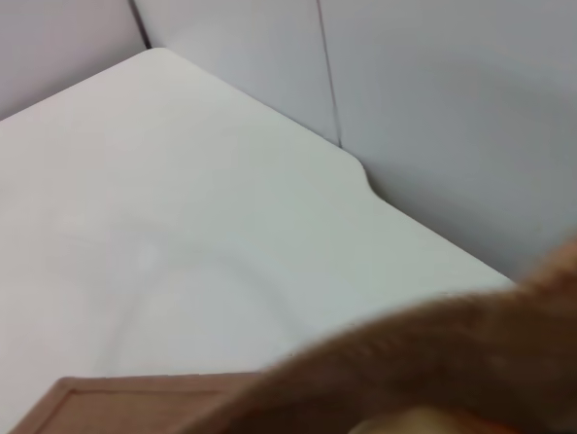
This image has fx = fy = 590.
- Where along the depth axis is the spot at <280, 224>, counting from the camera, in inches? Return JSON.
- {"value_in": 19.3}
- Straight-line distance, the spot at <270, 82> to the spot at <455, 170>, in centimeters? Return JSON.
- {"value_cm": 24.2}
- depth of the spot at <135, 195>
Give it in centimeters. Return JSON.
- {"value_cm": 56.0}
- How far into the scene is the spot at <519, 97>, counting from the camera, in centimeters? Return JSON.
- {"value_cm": 34.4}
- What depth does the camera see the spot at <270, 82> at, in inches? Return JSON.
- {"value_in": 23.6}
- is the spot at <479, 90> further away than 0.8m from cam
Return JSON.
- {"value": false}
